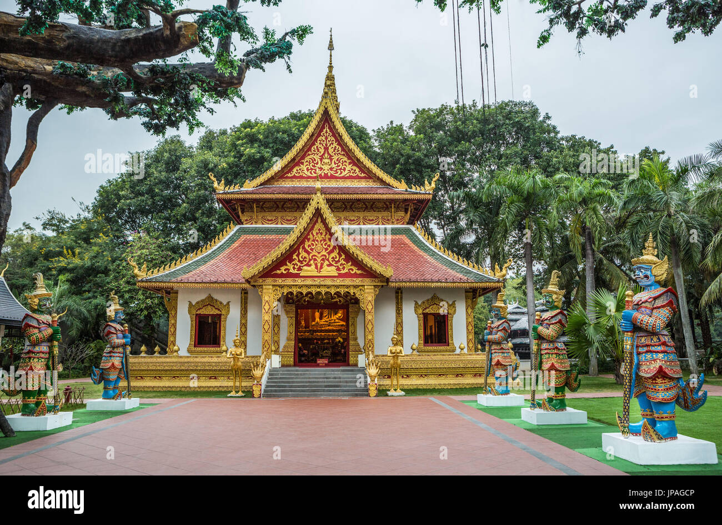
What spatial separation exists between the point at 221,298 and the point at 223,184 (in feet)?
14.8

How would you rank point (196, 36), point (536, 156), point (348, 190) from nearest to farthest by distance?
point (196, 36), point (348, 190), point (536, 156)

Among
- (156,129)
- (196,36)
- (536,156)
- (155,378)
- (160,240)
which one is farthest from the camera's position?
(536,156)

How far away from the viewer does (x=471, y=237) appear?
27.0 metres

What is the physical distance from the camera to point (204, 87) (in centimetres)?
619

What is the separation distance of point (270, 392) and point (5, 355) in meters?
13.5

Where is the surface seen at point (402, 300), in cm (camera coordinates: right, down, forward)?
(145, 129, 1595)

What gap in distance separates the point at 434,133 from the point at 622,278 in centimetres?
1481

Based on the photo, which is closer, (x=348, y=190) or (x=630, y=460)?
(x=630, y=460)

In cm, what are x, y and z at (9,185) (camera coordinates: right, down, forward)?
(-484, -106, 636)

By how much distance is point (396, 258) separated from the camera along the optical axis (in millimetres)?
16656

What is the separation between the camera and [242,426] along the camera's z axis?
26.8ft

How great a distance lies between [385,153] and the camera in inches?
1167

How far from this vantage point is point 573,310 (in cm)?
1248

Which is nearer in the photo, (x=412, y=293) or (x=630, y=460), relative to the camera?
(x=630, y=460)

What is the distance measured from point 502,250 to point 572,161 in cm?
949

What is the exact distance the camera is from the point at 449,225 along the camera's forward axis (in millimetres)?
30141

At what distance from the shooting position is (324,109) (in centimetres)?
1877

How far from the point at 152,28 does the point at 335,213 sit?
13.3m

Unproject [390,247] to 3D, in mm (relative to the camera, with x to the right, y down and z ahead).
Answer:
(1116, -553, 17359)

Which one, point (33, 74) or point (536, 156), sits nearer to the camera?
point (33, 74)

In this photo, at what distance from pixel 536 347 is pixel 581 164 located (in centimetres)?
2051

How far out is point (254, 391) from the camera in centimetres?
1250
